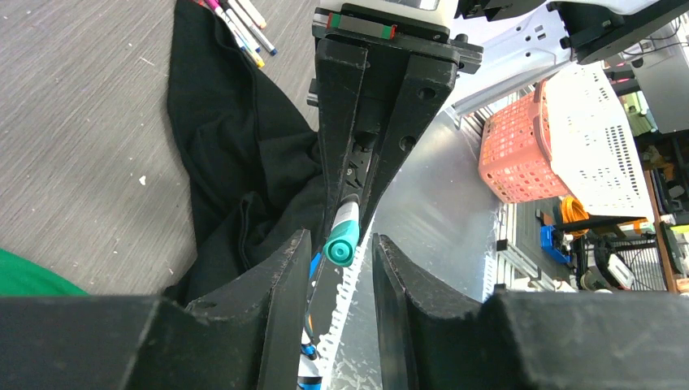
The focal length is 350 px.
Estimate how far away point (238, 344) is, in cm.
4.9
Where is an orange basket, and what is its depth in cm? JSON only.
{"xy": [515, 158], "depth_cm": 78.0}
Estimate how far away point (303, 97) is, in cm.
57.3
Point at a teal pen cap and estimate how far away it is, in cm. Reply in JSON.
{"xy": [343, 240], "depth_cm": 12.7}
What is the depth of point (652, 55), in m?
0.838
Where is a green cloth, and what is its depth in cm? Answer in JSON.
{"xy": [27, 279], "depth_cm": 29.9}
